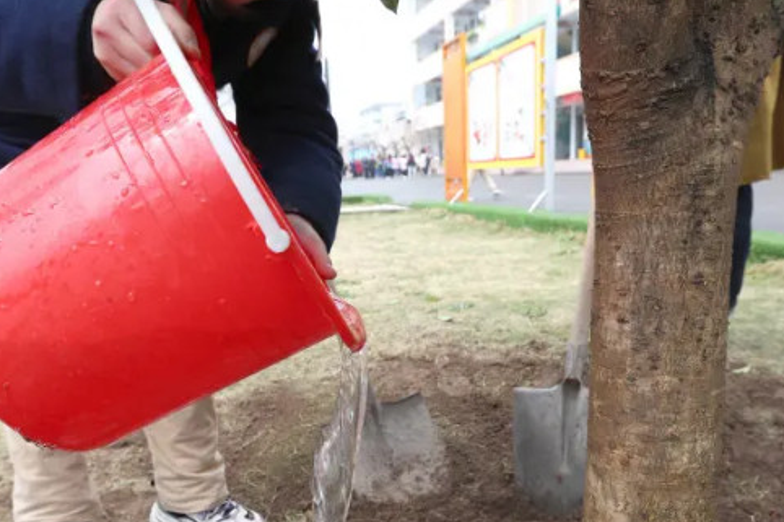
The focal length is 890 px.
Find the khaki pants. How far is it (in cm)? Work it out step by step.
Location: (75, 490)
Edge pixels: (13, 496), (218, 452)
Size in pixels = √((218 - 13)² + (496 - 452)²) = 210 px
Real size ≈ 44.6 cm
Distance from the camera = focal length × real size / size in pixels = 890 × 44.6 / 210 = 189.0 cm
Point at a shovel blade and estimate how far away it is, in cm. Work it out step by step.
Location: (552, 444)
Edge pixels: (550, 387), (555, 514)
Size in pixels = √((555 - 550)² + (514 - 387)²) = 127 px
Real size ≈ 27.7 cm
Distance from the camera = focal length × real size / size in pixels = 890 × 27.7 / 127 = 194.1 cm
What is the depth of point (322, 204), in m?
1.563
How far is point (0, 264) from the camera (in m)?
1.207
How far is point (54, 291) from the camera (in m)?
1.199
